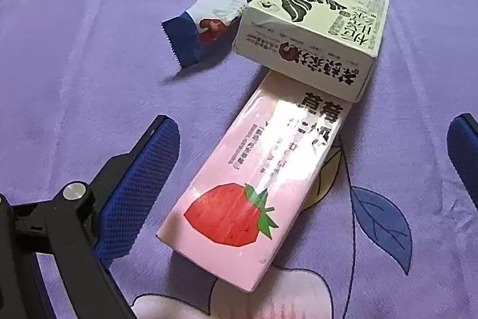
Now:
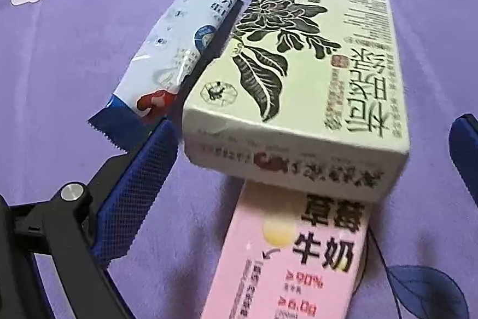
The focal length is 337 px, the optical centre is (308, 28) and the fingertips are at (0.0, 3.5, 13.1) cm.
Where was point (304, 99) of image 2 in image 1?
[318, 21]
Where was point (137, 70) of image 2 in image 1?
[201, 6]
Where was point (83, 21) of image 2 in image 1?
out of view
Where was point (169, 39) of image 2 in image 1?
out of view
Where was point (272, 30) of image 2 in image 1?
out of view
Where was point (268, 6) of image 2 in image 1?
out of view
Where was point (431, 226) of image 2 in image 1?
[391, 166]
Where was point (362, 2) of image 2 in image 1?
out of view
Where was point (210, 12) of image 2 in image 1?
out of view
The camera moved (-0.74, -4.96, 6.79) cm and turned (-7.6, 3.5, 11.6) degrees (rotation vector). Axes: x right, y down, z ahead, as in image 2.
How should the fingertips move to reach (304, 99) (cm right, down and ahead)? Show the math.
Same point in image 1: (318, 21)
Lens distortion: small
Without the rotation = (318, 21) rotated by (7.6, -3.5, -11.6) degrees = (291, -24)
Shift in y = -24 - 99 = -123 px
Pixels from centre = -24 - 28 = -52 px
Depth = (focal length · move down - pixels from centre · move ahead) / shift = (337 · (-4.96) - (-52) · 6.79) / (-123) = (-1671.52 - (-353.08)) / (-123) = -1318.44 / (-123) = 10.7 cm
Right of the camera = (x - centre x) · depth / focal length = (304 - 308) · 10.7 / 337 = -0.1 cm
Down from the camera = (y - centre y) · depth / focal length = (99 - 28) · 10.7 / 337 = 2.3 cm
Offset = (right, down, depth) - fingertips = (-0.1, 2.3, 10.7) - (0.0, 3.5, 13.1) = (-0.1, -1.2, -2.4) cm
Is that point where the fingertips would close? maybe
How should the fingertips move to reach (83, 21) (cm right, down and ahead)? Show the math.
Same point in image 1: out of view, so can't triangulate
Depth ≈ 19.6 cm
Right of the camera ≈ -15.5 cm
Down from the camera ≈ -0.5 cm
Offset = (right, down, depth) - fingertips = (-15.5, -0.5, 19.6) - (0.0, 3.5, 13.1) = (-15.5, -4.0, 6.5) cm
Is that point where the fingertips would close? no
